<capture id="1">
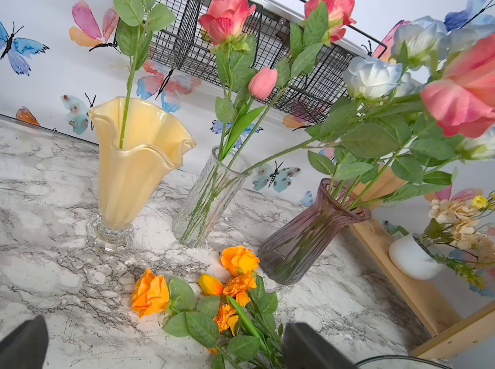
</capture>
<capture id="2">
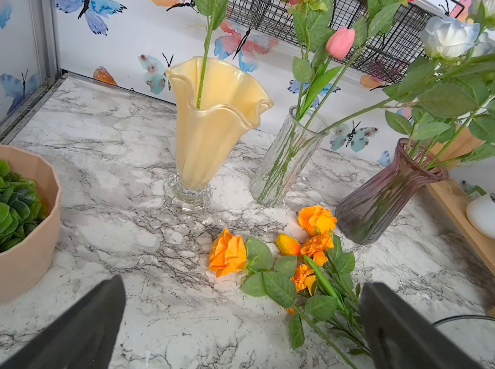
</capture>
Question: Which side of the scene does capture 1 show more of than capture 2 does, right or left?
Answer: right

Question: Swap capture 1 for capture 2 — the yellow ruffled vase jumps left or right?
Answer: right

